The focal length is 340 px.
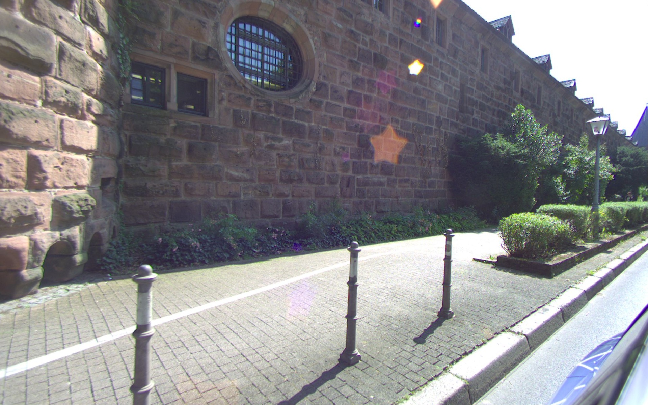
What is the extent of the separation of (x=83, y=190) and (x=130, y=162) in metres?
1.95

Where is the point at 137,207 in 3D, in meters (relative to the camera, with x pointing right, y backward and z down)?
(-3.43, -6.30, 0.16)

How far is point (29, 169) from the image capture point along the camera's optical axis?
11.7 ft

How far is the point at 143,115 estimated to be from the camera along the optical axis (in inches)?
248

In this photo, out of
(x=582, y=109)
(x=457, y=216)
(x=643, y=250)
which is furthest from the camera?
(x=582, y=109)

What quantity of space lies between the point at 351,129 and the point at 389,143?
1883mm

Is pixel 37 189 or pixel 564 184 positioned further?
pixel 564 184

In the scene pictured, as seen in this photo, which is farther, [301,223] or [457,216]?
[457,216]

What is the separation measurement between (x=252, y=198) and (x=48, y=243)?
14.7ft

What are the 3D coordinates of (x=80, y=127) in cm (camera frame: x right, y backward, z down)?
(-299, -418, -85)

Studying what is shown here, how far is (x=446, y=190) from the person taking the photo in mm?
13837

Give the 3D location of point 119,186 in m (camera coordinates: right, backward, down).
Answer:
(-3.61, -6.04, -0.21)

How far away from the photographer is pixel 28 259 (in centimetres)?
355

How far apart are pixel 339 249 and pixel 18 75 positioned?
18.5ft

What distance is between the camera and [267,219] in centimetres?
823

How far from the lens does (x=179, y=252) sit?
5.64 m

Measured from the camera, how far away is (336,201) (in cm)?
950

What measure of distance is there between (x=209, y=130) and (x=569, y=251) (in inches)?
298

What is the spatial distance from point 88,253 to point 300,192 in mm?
4907

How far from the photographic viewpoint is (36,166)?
3598mm

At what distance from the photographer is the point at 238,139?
24.9ft

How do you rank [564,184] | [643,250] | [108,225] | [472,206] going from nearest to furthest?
1. [108,225]
2. [643,250]
3. [472,206]
4. [564,184]

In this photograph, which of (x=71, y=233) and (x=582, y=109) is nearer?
(x=71, y=233)
